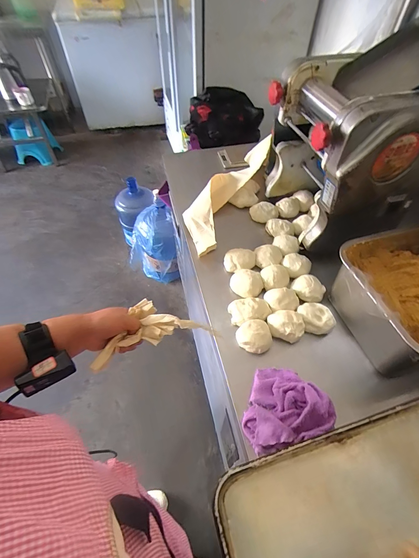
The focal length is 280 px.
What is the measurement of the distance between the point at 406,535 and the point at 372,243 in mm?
467

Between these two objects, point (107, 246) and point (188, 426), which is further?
point (107, 246)

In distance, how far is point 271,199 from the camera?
891 mm

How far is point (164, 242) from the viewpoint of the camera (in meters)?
1.47

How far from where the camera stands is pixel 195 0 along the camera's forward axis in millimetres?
1281

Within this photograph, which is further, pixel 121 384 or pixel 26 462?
pixel 121 384

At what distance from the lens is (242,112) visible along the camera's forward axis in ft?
4.43

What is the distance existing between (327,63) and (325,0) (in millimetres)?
1019

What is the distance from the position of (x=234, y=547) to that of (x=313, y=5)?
76.16 inches

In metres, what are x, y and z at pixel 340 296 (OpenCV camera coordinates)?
(0.290, 0.039, 0.630)

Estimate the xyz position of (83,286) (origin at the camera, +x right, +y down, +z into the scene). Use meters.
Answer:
(-0.773, 0.045, 1.734)

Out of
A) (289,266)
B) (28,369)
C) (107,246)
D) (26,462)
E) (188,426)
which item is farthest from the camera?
(107,246)

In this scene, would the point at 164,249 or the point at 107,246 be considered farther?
the point at 107,246

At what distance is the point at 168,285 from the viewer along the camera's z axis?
5.512 feet

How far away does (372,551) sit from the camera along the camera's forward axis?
13.48 inches

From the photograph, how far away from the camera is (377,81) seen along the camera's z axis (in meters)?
0.65

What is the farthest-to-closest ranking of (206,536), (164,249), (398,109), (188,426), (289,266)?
(164,249), (188,426), (206,536), (289,266), (398,109)

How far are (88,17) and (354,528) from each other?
261.3 centimetres

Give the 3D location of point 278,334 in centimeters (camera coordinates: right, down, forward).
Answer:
(14.4, 11.6, 59.3)

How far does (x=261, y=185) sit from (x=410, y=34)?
47.7 cm

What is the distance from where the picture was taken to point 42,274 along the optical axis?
1752 mm

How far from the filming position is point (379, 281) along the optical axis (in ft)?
2.02

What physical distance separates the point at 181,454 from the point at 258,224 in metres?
1.00
